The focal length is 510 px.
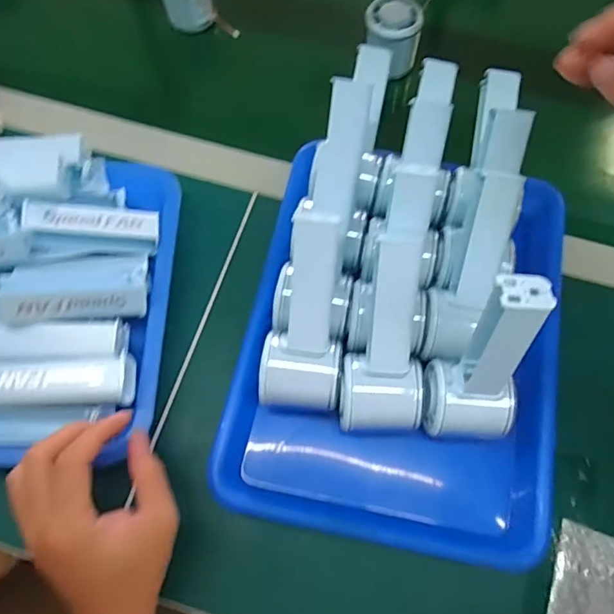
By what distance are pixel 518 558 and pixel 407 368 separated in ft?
0.522

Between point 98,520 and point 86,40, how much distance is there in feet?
2.370

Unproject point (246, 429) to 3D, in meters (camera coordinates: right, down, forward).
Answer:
(-0.047, 0.095, 0.393)

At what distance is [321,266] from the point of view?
354mm

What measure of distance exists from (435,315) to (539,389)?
10.4 centimetres

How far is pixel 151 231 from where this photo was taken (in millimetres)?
438

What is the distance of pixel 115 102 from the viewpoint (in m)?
0.829

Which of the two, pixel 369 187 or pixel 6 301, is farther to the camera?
pixel 369 187

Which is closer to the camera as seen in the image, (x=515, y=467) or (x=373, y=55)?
(x=515, y=467)

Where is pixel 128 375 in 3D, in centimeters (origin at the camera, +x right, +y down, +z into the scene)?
(-13.7, 5.3, 39.7)

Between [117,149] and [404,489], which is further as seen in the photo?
[117,149]

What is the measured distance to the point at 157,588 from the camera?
33.0 cm

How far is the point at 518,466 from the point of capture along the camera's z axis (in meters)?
0.380

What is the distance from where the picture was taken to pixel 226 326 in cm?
48.2

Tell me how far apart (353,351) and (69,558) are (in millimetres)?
223

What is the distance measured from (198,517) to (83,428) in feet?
0.491

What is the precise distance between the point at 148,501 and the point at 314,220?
0.213m

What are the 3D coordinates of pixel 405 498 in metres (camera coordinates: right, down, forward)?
(0.078, 0.152, 0.395)

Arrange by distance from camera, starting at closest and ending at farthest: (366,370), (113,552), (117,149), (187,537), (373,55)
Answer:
(113,552) → (366,370) → (187,537) → (373,55) → (117,149)

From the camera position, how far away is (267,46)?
623mm

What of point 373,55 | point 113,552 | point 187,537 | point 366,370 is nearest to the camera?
point 113,552

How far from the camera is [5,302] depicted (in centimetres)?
37.9

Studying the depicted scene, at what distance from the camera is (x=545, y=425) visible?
0.379m
